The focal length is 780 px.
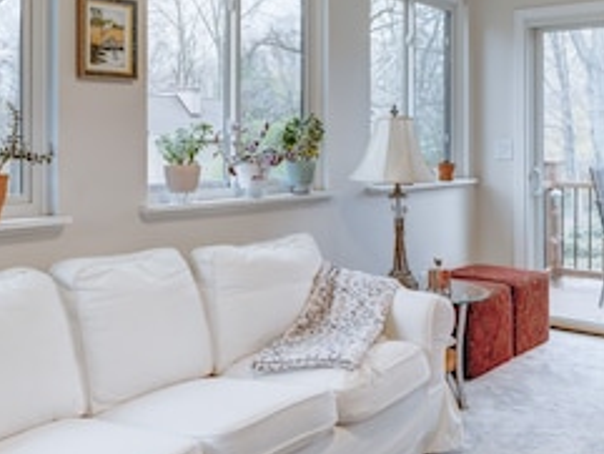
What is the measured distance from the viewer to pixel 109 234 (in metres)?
3.10

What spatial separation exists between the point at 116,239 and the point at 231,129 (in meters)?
0.90

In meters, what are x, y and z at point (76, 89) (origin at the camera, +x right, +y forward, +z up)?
(-0.86, 2.92, 0.53)

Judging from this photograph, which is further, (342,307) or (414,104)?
(414,104)

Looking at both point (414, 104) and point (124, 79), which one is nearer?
point (124, 79)

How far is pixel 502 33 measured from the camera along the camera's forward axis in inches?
205

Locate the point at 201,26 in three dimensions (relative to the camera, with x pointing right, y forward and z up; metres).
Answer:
(-0.47, 3.55, 0.94)

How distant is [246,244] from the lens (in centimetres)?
359

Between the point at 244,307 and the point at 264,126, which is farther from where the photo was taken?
the point at 264,126

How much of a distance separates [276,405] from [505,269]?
2.83 metres

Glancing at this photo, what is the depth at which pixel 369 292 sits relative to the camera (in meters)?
3.19

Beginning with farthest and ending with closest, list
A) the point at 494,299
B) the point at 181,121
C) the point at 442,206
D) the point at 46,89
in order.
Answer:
the point at 442,206
the point at 494,299
the point at 181,121
the point at 46,89

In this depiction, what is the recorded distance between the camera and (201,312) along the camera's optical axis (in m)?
2.90

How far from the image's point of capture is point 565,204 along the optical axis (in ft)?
17.1

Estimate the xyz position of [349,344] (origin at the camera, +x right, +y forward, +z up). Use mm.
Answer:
(173, 2930, -414)

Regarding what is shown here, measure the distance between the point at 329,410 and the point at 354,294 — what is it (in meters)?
0.70

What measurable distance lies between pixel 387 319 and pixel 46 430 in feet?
4.61

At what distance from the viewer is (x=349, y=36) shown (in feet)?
13.9

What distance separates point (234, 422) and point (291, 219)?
174 cm

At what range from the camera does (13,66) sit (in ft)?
9.31

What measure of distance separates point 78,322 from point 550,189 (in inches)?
142

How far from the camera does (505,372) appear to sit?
4.34 meters

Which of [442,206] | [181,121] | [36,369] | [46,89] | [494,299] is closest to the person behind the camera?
[36,369]
